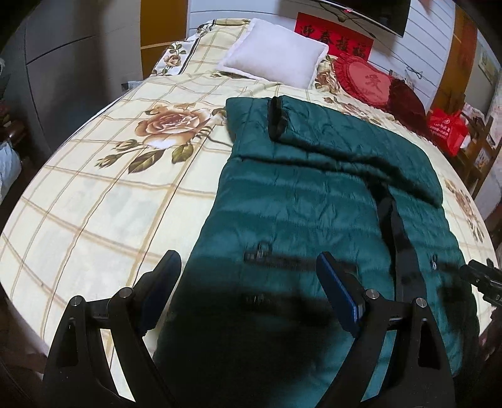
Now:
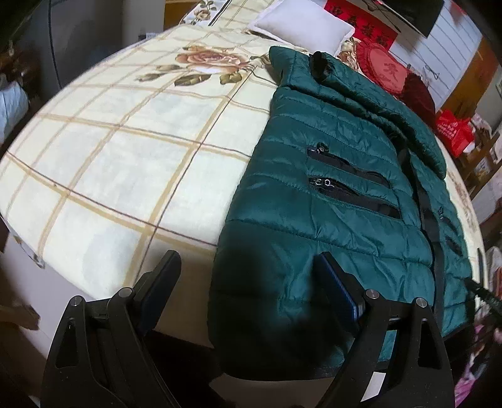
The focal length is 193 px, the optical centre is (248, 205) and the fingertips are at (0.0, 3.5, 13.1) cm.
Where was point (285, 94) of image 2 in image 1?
[231, 172]
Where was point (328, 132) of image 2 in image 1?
[278, 217]
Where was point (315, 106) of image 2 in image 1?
[266, 180]
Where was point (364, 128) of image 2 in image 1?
[332, 190]
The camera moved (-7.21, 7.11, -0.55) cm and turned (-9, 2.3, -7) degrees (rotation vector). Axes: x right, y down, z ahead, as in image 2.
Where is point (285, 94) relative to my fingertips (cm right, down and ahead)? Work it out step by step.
Same point in image 1: (231, 172)
Lens distortion: too large to triangulate
Estimated depth ≈ 22.7 cm
Right of the camera ≈ 5.0 cm
Down from the camera ≈ -15.0 cm
From the fingertips = (right, down, depth) - fingertips = (5.0, -15.0, 22.7) - (0.0, 3.5, 13.1) = (5.0, -18.5, 9.6) cm
If I closed now, would that point be between the fingertips? no
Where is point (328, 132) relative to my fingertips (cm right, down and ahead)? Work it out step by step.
Same point in image 1: (278, 217)
Lens distortion: too large to triangulate
Estimated depth ≈ 20.5 cm
Right of the camera ≈ 9.5 cm
Down from the camera ≈ -8.6 cm
From the fingertips = (right, down, depth) - fingertips = (9.5, -8.6, 20.5) - (0.0, 3.5, 13.1) = (9.5, -12.1, 7.4) cm
If I closed now, would that point be between the fingertips? no
